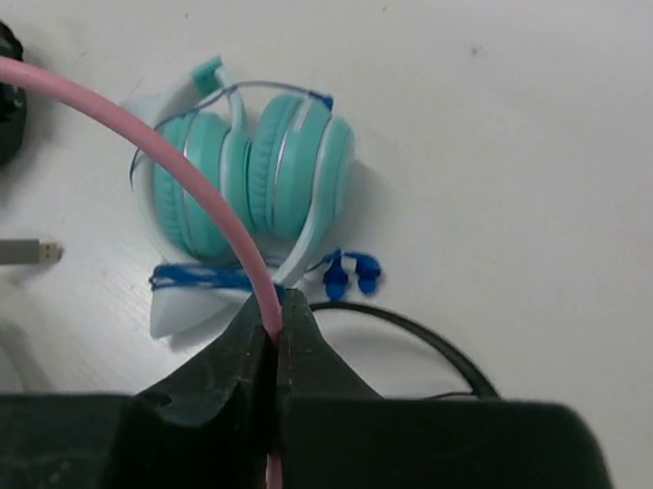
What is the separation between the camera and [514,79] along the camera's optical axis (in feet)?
1.295

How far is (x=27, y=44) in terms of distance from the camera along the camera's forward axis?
0.445 m

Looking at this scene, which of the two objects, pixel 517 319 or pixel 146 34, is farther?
pixel 146 34

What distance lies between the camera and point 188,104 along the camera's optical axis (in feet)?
1.144

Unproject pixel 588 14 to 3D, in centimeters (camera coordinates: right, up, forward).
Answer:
(20.0, 17.6, 41.2)

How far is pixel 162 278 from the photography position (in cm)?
31.4

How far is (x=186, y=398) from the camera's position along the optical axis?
74 millimetres

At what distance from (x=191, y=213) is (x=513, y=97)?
0.806 feet

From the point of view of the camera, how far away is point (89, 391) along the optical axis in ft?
1.093

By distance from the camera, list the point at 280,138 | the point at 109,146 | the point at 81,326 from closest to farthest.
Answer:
the point at 280,138 → the point at 81,326 → the point at 109,146

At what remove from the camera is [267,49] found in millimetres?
422

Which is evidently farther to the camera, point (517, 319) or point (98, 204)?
point (98, 204)

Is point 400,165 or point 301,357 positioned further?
point 400,165

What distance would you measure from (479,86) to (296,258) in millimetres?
200

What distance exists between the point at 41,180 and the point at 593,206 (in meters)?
0.391

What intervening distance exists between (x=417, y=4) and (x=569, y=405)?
31.4 cm

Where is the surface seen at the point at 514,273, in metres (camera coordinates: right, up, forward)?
(0.117, -0.018, 0.341)

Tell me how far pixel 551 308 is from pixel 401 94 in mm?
183

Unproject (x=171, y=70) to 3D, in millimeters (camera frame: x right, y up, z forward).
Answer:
(-126, 141, 423)

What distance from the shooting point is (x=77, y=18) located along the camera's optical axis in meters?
0.452

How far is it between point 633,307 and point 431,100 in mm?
190

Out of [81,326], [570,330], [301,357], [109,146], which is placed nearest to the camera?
[301,357]

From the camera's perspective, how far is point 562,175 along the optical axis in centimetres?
36.3
